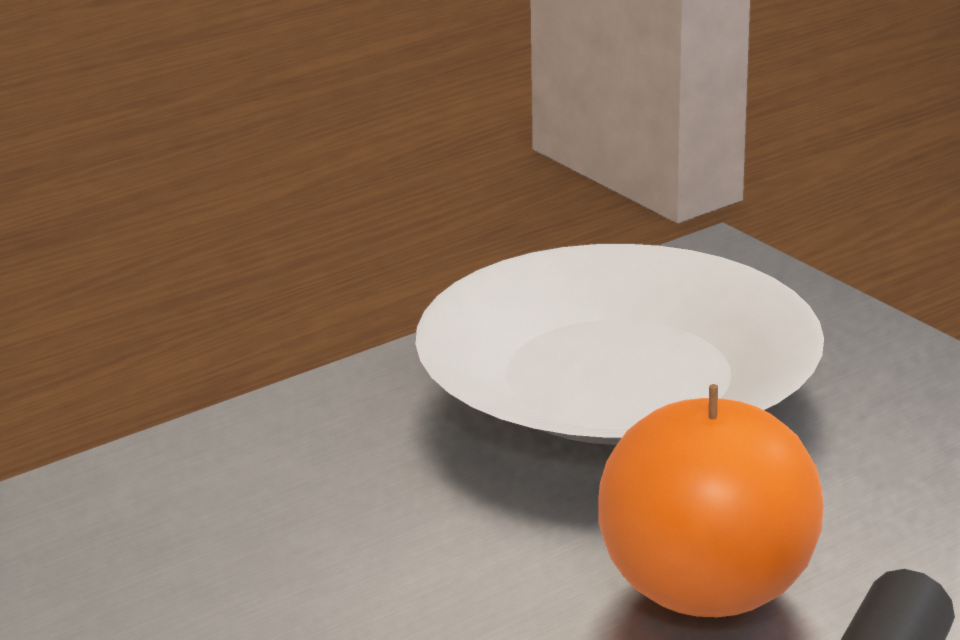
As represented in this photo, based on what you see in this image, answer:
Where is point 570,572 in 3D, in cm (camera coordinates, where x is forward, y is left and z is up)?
(65.4, -2.7, -7.6)

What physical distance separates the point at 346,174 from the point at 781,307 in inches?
95.76

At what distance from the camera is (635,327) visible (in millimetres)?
783

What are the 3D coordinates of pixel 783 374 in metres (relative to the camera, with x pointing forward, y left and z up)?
(0.727, -0.102, -0.018)

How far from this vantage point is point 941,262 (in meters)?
2.870

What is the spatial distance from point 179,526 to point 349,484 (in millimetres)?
57

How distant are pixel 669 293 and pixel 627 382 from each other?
0.186 feet

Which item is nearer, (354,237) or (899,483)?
(899,483)

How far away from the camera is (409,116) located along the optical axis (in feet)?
11.021

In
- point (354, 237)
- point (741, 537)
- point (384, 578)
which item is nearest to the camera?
point (741, 537)

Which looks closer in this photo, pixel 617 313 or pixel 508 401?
pixel 508 401

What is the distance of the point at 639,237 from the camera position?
2960 millimetres

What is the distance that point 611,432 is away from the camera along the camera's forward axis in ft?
2.265

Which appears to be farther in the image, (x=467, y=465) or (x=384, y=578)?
(x=467, y=465)

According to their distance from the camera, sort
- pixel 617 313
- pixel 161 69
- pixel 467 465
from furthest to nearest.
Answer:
pixel 161 69 > pixel 617 313 > pixel 467 465

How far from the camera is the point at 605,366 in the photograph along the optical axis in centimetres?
75.8

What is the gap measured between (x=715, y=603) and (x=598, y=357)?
0.169 metres

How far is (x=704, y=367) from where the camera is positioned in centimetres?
75.6

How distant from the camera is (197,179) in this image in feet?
10.391

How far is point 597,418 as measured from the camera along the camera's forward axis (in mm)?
727

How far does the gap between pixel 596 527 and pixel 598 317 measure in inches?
5.16

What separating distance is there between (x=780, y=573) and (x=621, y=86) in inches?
95.52

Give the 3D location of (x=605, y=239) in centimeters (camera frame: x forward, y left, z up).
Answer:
(295.7, -17.1, 11.0)
